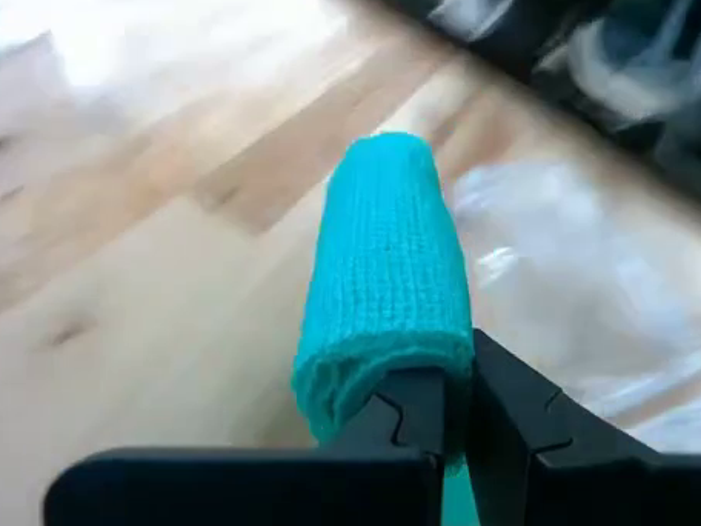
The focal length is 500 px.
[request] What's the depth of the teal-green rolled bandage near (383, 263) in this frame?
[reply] 0.100 m
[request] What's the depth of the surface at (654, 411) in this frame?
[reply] 0.265 m
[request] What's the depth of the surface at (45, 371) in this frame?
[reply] 0.187 m
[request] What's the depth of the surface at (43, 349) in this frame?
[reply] 0.192 m
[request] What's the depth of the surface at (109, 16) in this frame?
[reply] 0.333 m
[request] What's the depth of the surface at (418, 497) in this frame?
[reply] 0.034 m
